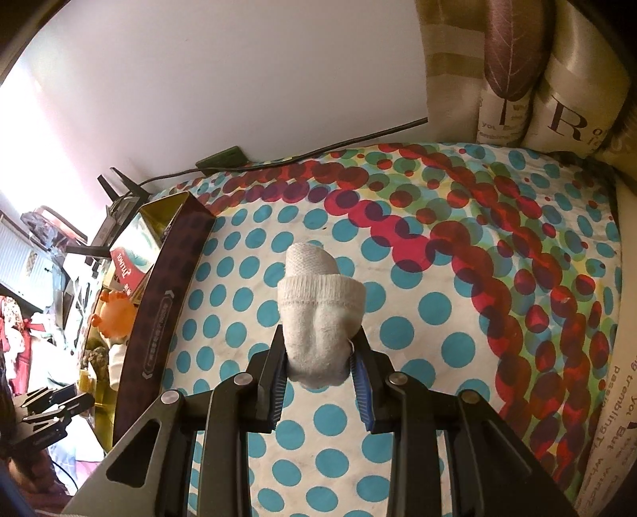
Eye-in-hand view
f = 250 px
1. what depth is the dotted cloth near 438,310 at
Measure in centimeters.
15.5 centimeters.
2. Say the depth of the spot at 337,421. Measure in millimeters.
146 millimeters.
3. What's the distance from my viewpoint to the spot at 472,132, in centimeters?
19.5 centimeters.
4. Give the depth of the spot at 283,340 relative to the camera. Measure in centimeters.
10.2 centimeters.
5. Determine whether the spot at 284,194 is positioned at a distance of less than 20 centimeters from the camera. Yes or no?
No.
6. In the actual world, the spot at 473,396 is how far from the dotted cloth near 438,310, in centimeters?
10.0 centimeters.
